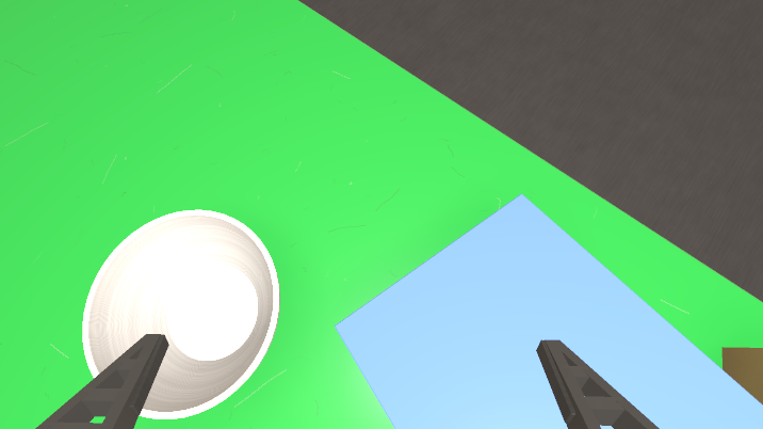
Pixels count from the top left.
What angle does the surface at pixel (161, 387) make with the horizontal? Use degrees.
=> 66°
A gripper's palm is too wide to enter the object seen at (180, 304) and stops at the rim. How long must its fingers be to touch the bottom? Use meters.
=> 0.046 m
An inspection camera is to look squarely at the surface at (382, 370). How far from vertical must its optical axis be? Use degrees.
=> 14°
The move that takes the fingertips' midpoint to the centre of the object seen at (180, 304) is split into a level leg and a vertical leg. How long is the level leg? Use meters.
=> 0.099 m
